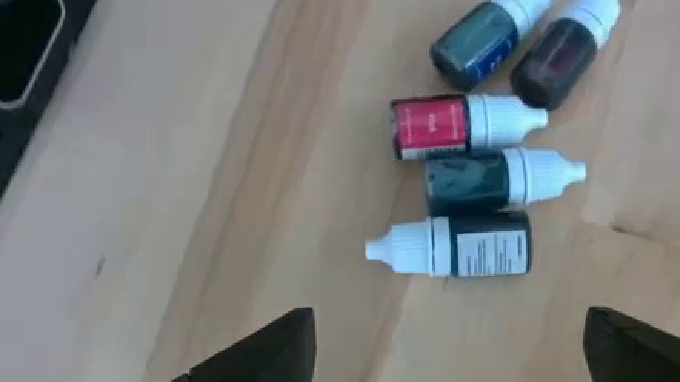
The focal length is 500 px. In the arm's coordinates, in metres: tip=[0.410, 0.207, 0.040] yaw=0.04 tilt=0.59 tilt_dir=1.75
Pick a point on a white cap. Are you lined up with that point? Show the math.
White cap: pixel (545, 173)
Going straight down, the gripper lands at: (462, 343)
Error right in the picture ~ 0.026 m
Error up in the picture ~ 0.049 m
Picture right, in the arm's axes = (cos(yaw), sin(yaw)) = (cos(0.04), sin(0.04)) = (0.999, 0.040)
Picture up, in the arm's axes = (-sin(yaw), cos(yaw)) = (-0.040, 0.999)
Move = error right * picture right + error up * picture up = 0.026 * (0.999, 0.040) + 0.049 * (-0.040, 0.999) = (0.024, 0.050) m
Goal = tip + move = (0.410, 0.207) + (0.024, 0.050) = (0.434, 0.257) m
Length of the move = sqrt(0.024**2 + 0.050**2) = 0.055 m
Lined up (within 0.02 m)? 0.055 >= 0.02, so no
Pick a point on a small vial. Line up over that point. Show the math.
Small vial: pixel (476, 245)
Going straight down, the gripper lands at: (462, 343)
Error right in the picture ~ 0.005 m
Error up in the picture ~ 0.027 m
Picture right, in the arm's axes = (cos(yaw), sin(yaw)) = (cos(0.04), sin(0.04)) = (0.999, 0.040)
Picture up, in the arm's axes = (-sin(yaw), cos(yaw)) = (-0.040, 0.999)
Move = error right * picture right + error up * picture up = 0.005 * (0.999, 0.040) + 0.027 * (-0.040, 0.999) = (0.004, 0.027) m
Goal = tip + move = (0.410, 0.207) + (0.004, 0.027) = (0.414, 0.234) m
Length of the move = sqrt(0.004**2 + 0.027**2) = 0.027 m
Lined up before moving (within 0.02 m)? 0.027 >= 0.02, so no
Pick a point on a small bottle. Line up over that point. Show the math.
Small bottle: pixel (559, 59)
Going straight down, the gripper lands at: (462, 343)
Error right in the picture ~ 0.031 m
Error up in the picture ~ 0.085 m
Picture right, in the arm's axes = (cos(yaw), sin(yaw)) = (cos(0.04), sin(0.04)) = (0.999, 0.040)
Picture up, in the arm's axes = (-sin(yaw), cos(yaw)) = (-0.040, 0.999)
Move = error right * picture right + error up * picture up = 0.031 * (0.999, 0.040) + 0.085 * (-0.040, 0.999) = (0.028, 0.086) m
Goal = tip + move = (0.410, 0.207) + (0.028, 0.086) = (0.438, 0.293) m
Length of the move = sqrt(0.028**2 + 0.086**2) = 0.090 m
Lined up before moving (within 0.02 m)? 0.090 >= 0.02, so no
